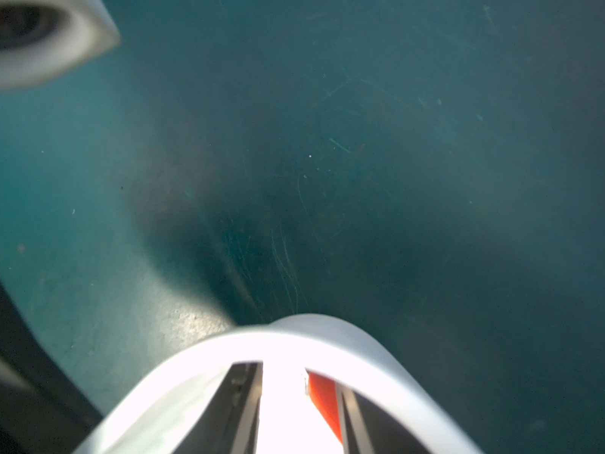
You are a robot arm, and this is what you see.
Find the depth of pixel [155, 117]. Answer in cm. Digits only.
15.1

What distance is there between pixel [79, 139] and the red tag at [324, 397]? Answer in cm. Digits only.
20.4

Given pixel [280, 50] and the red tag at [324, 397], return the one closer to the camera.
red tag at [324, 397]

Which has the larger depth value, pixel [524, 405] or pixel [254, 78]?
pixel [254, 78]

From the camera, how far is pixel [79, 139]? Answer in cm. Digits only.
16.1

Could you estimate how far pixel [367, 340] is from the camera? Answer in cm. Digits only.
10.9

